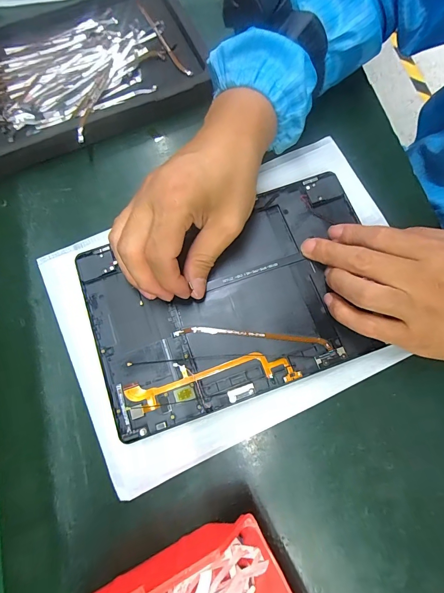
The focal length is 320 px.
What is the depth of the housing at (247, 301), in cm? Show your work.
Endpoints: (87, 310), (359, 219)
True span: about 23.1 cm
Span in pixels = sqrt((359 - 87)^2 + (310 - 219)^2) = 287 px
Depth = focal length * true span / span in pixels = 320 * 23.1 / 287 = 25.8 cm
